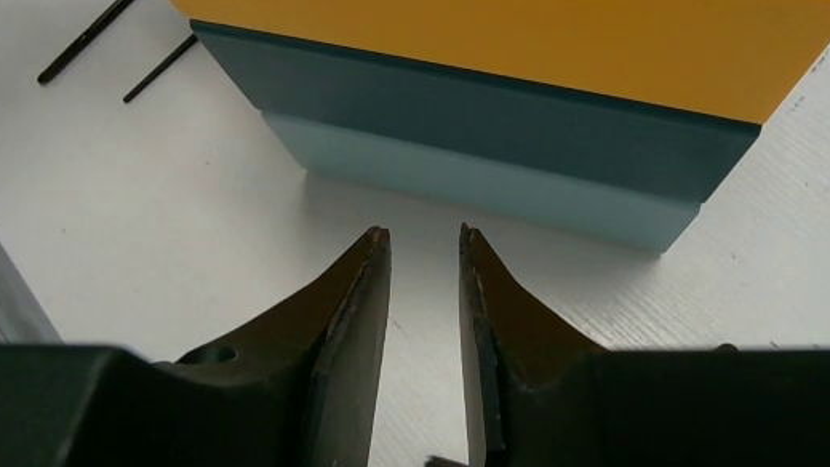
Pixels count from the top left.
* **the thin black stick at (82, 43) L/R of the jaws:** Left
* **the thin black stick at (82, 43) forward offset from the fingertips along the tool axis:** 28.6 centimeters
